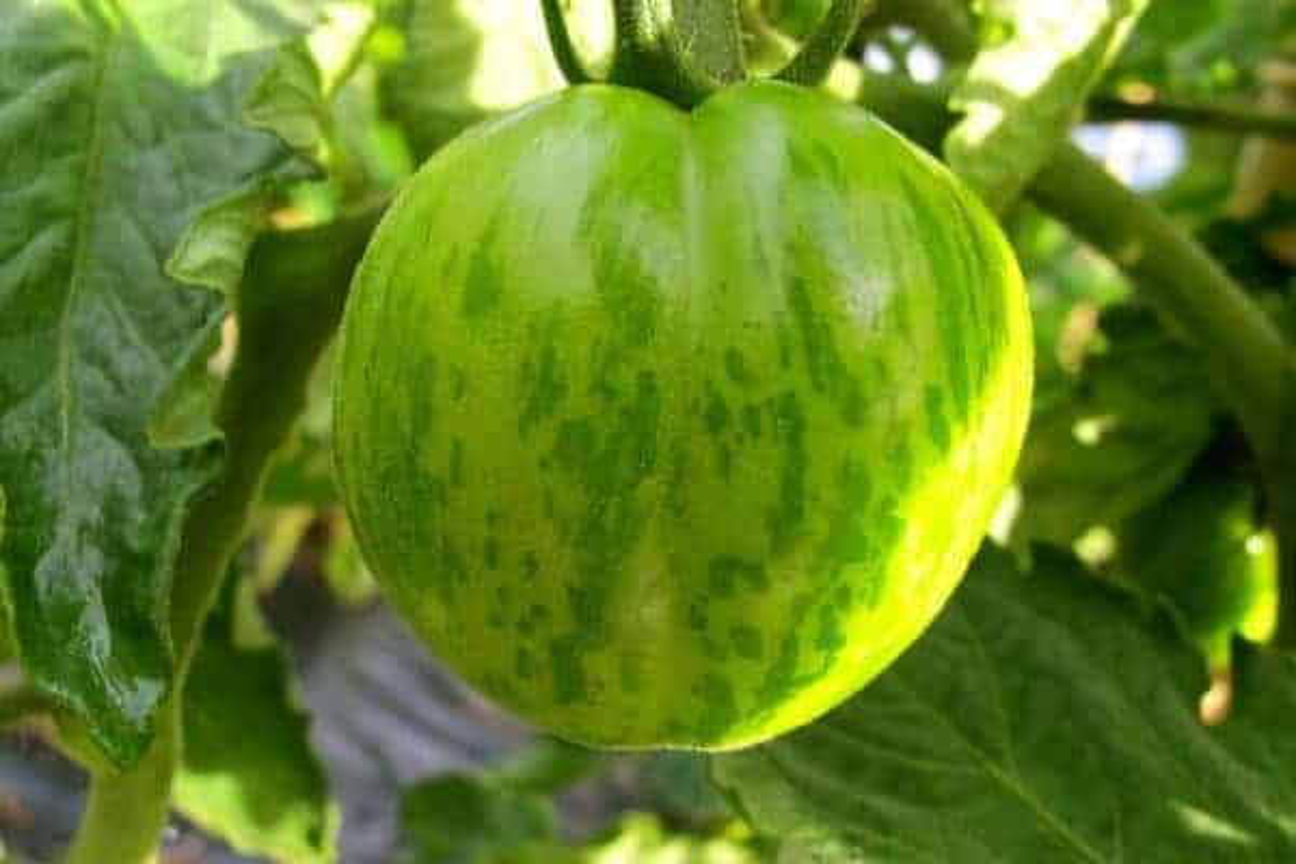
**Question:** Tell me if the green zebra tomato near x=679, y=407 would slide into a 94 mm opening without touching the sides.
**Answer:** Yes.

